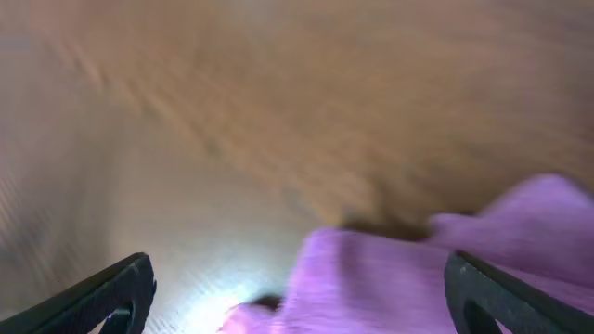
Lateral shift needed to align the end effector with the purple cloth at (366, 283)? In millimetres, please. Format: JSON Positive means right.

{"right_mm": 40}

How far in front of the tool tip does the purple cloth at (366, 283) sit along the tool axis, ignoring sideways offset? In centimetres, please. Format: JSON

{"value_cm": 5.4}

